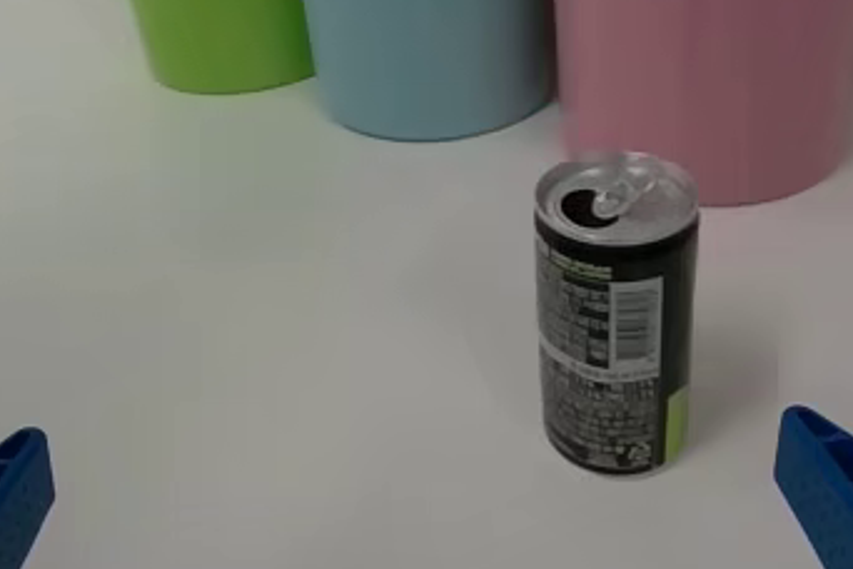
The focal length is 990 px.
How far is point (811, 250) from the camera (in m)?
0.443
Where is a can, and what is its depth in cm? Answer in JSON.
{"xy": [617, 258], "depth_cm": 29.5}
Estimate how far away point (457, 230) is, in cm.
48.8
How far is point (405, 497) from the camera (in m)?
0.347
